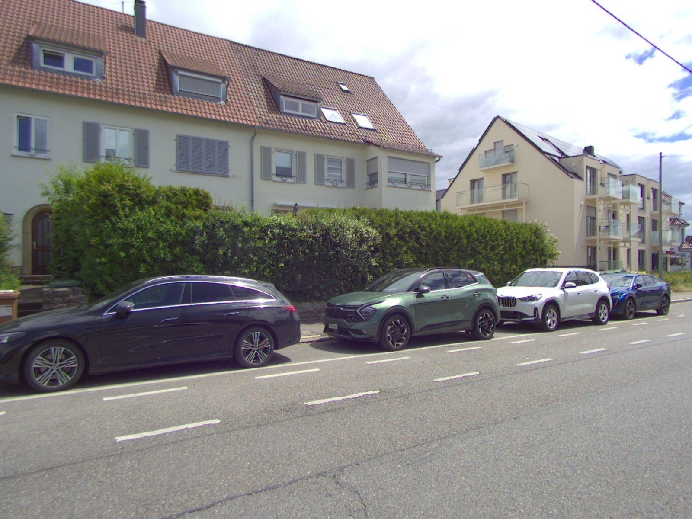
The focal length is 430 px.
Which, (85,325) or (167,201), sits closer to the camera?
(85,325)

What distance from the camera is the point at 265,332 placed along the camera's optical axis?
7.12 metres

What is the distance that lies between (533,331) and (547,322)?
0.88 meters

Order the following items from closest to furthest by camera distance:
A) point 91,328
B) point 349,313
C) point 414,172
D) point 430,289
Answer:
point 91,328, point 349,313, point 430,289, point 414,172

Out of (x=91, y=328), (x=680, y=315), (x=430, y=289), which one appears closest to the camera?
(x=91, y=328)

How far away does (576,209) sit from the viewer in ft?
100.0

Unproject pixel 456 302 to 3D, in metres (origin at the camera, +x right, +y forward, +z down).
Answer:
(2.41, 9.49, 0.92)

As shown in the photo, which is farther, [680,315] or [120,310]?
[680,315]

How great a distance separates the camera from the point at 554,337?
32.5ft

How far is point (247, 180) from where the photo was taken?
19518 millimetres

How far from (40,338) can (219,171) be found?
14.2 m

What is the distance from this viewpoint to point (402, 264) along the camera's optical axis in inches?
541

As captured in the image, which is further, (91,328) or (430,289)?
(430,289)

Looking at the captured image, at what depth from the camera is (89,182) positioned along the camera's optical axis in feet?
30.0

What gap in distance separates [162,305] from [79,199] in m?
3.76

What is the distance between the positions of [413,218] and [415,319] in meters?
5.76

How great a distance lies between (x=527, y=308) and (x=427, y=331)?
3.55m

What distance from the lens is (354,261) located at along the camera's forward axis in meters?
12.4

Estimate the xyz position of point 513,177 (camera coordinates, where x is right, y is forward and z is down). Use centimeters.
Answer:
(1262, 3303, -596)

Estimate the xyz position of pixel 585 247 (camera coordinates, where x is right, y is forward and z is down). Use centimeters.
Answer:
(1876, 3451, -94)

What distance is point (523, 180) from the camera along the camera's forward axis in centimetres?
3236

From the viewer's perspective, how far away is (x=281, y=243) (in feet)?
36.7

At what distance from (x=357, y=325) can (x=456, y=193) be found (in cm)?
3067
